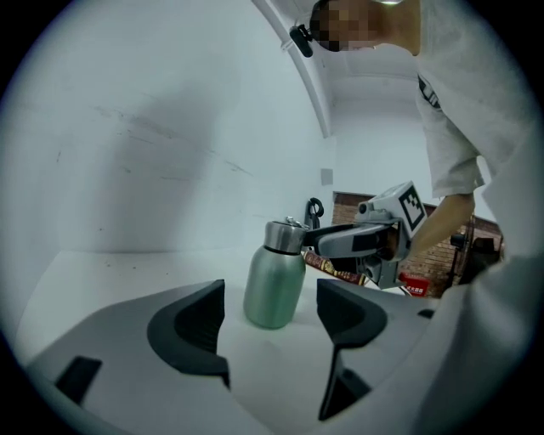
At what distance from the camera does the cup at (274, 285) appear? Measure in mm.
133 mm
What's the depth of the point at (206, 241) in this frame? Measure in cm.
36.2 cm
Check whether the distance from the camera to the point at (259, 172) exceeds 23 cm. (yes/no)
yes
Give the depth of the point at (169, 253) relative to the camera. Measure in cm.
26.1 cm
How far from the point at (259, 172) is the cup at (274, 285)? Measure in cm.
48.6 cm
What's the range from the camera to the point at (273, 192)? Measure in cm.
64.9 cm
